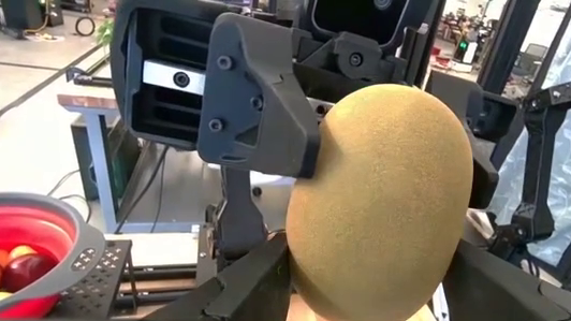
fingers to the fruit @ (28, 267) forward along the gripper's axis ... 22.3 cm
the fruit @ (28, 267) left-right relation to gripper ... left
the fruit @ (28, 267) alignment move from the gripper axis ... left 34.2 cm, down 14.3 cm
